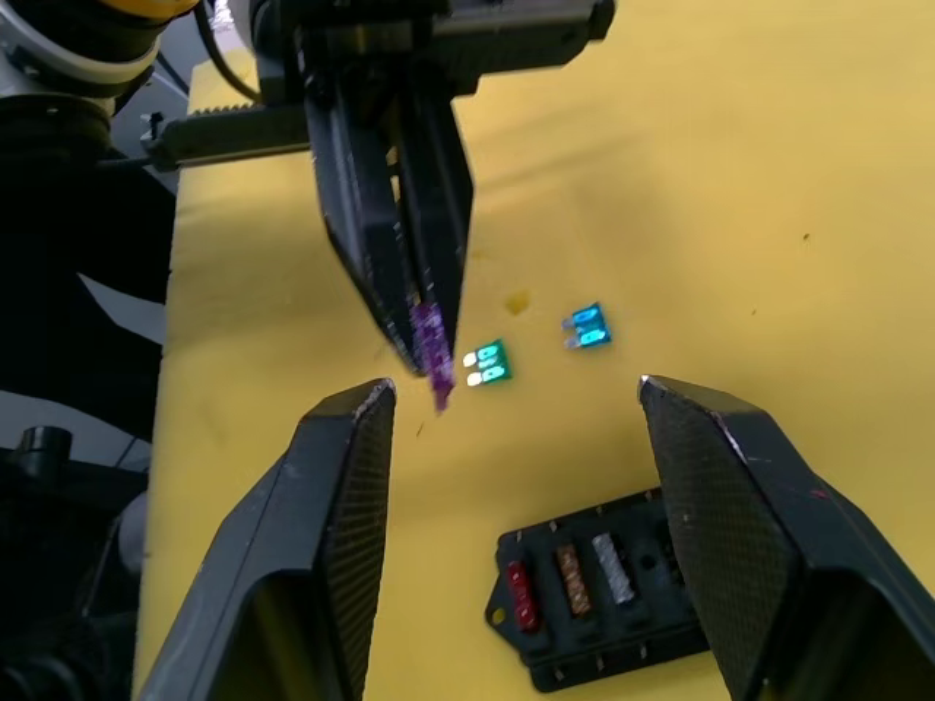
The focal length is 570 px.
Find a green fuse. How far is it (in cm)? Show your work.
Location: (488, 365)
Edge pixels: (469, 367), (506, 359)
Size in pixels = √((506 − 469)² + (367 − 359)²) = 38 px
Physical size ≈ 1.7 cm
Depth = focal length × physical size / size in pixels = 570 × 1.7 / 38 = 25.5 cm
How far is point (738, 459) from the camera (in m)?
0.068
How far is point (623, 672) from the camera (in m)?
0.170
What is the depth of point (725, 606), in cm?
7.3
